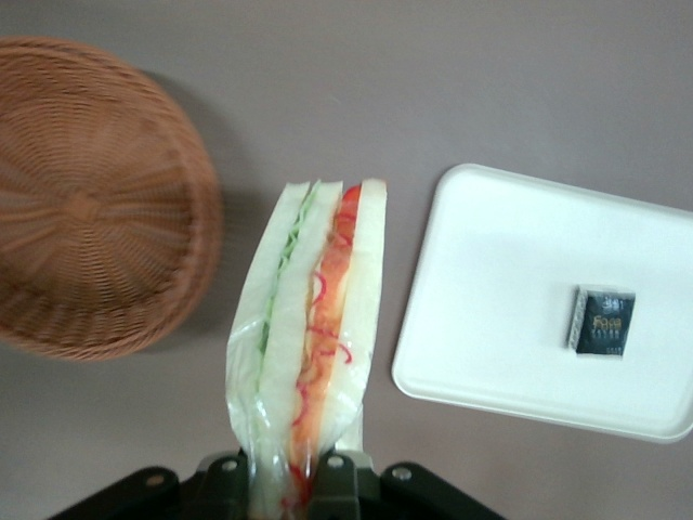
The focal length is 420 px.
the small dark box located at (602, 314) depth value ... 46.6cm.
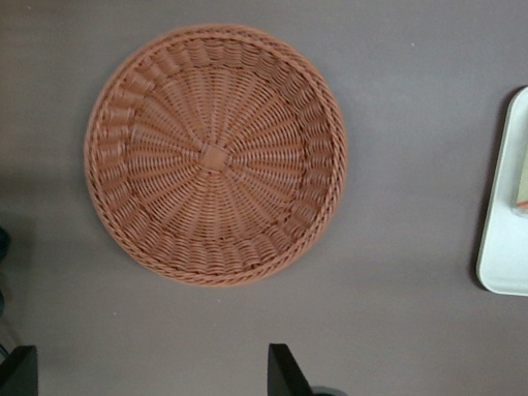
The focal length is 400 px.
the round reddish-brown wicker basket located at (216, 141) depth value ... 48.6cm.
